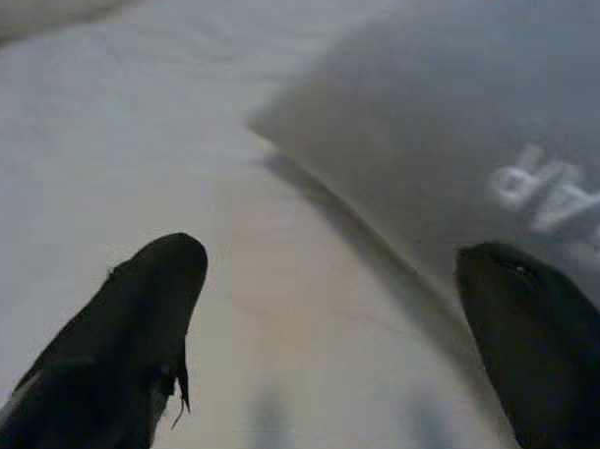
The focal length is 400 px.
Q1. Find the real distance, not the image one, between the surface at (x=402, y=209) and the surface at (x=495, y=117). In centimetres, please. Digits only.
A1. 6.1

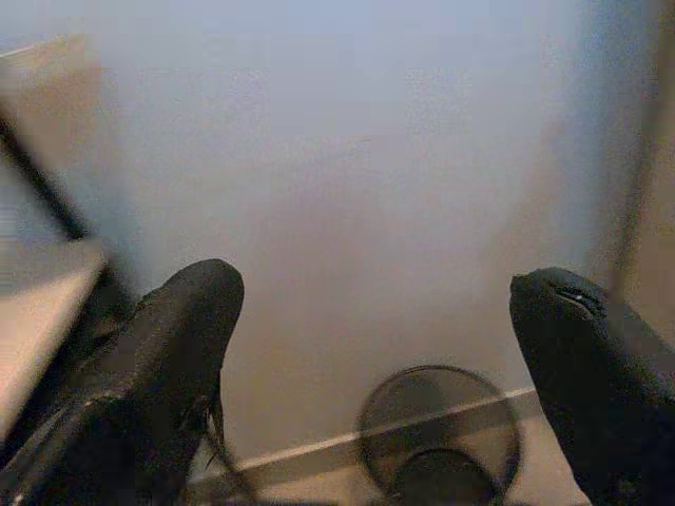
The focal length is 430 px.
Q2. Find the real distance, not the image one, between the surface at (x=209, y=214) and the surface at (x=446, y=163). In centimetres, please. Digits only.
A2. 31.8

